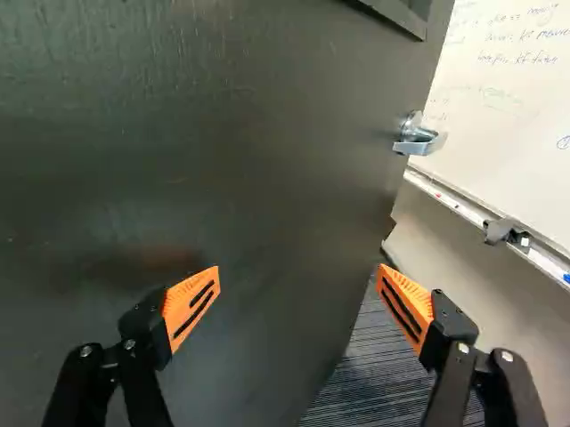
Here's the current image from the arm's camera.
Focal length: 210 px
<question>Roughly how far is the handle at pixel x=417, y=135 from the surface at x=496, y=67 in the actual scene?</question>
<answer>674 millimeters</answer>
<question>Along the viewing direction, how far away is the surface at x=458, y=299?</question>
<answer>1034 millimeters</answer>
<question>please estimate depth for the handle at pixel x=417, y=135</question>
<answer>358 millimeters</answer>
